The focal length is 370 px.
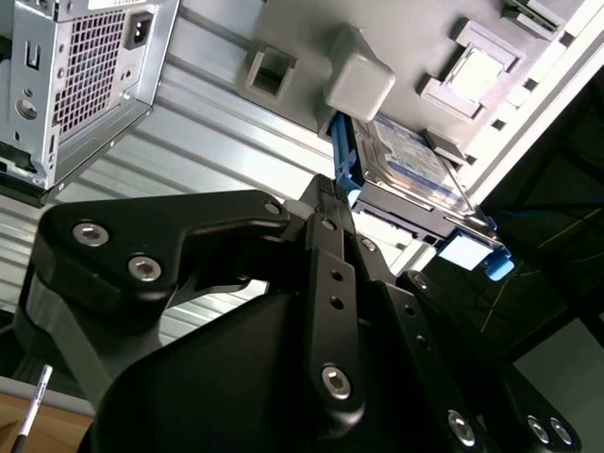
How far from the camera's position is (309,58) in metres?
0.31

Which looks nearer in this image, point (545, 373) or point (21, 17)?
point (21, 17)

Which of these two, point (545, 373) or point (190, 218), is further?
point (545, 373)

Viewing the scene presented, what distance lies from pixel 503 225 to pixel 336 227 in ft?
4.72

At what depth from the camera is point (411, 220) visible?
221 millimetres

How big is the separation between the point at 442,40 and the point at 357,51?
158 millimetres

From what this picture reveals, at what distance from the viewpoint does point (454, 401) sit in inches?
2.82

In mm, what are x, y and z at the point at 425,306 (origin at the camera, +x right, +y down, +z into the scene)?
(37, 24, 111)

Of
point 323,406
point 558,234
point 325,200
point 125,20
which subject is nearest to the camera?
point 323,406

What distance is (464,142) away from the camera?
1.140 ft

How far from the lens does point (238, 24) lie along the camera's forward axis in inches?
11.92

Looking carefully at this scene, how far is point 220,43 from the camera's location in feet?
1.02

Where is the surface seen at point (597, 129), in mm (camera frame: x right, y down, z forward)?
(921, -294, 1144)

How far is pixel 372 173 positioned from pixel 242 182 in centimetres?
19.8

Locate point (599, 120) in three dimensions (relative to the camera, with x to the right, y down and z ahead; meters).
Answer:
(0.912, -0.319, 1.127)

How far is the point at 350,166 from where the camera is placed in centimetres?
22.1

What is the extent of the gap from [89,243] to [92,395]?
27 millimetres

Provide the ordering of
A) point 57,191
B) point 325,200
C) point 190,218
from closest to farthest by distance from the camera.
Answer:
1. point 190,218
2. point 325,200
3. point 57,191

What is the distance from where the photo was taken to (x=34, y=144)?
0.595ft

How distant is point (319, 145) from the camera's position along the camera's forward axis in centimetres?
36.1

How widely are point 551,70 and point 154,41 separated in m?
0.33

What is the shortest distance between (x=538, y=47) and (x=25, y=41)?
0.34 meters
